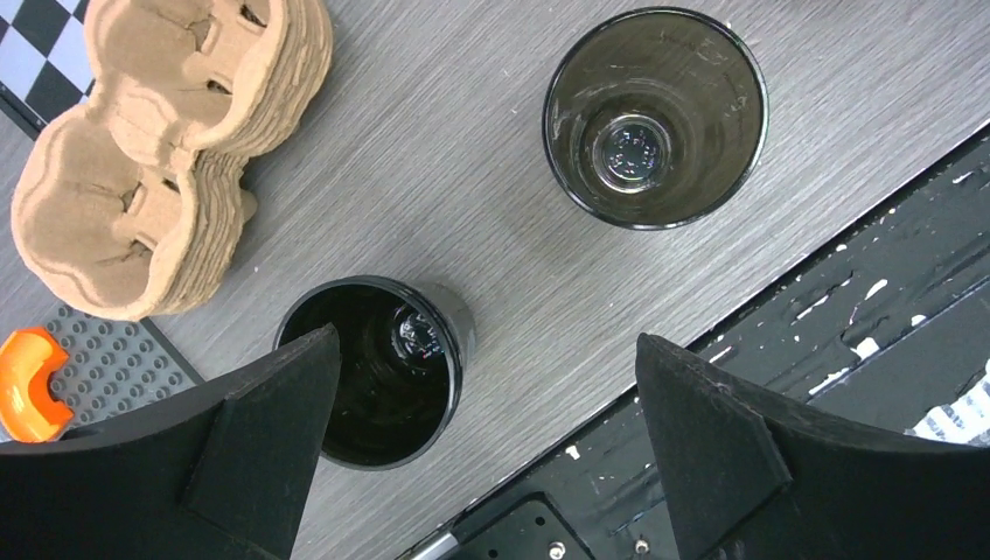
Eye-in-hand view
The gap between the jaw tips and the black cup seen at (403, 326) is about 0.18m.
